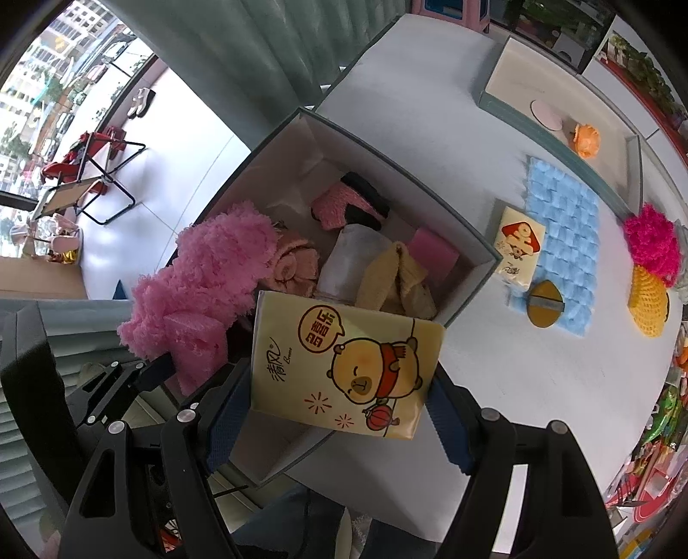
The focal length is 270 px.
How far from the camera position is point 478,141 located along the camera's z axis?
0.804 ft

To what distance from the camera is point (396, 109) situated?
0.867ft

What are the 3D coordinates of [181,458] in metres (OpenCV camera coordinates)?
(-0.041, 0.043, 0.050)

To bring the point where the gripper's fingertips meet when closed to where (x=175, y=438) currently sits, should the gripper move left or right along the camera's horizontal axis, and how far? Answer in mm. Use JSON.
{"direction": "left", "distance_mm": 48}

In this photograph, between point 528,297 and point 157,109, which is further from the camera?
point 157,109

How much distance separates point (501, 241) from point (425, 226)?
83mm

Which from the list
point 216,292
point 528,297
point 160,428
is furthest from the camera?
point 528,297

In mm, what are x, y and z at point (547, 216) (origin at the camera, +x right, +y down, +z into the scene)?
(241, -89, 223)

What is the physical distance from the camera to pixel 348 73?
0.910ft

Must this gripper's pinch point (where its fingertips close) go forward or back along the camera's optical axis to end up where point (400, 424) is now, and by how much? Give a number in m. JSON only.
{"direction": "back", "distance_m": 0.032}

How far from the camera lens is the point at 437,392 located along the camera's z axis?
0.090m

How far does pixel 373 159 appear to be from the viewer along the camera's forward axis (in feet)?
0.597

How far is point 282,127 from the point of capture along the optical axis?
0.618ft

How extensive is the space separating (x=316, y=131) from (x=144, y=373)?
24.6cm

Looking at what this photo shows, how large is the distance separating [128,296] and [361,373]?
4.698 feet

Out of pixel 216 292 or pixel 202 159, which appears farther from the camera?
pixel 202 159

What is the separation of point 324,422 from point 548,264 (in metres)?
0.281

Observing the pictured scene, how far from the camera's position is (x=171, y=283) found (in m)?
0.177

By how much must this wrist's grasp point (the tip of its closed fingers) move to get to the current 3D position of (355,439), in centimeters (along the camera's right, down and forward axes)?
(1.9, 12.7, 13.5)

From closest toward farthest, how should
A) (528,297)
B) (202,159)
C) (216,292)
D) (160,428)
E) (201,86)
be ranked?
(160,428) → (216,292) → (528,297) → (201,86) → (202,159)

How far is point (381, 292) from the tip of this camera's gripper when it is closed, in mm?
75

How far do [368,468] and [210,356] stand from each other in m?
0.227

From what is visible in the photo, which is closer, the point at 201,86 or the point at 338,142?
the point at 338,142

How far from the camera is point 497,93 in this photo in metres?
0.211

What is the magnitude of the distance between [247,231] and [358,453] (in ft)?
0.849

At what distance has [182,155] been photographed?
99.7 centimetres

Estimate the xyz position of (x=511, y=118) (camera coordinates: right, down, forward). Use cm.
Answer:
(21.8, -21.9, 22.2)
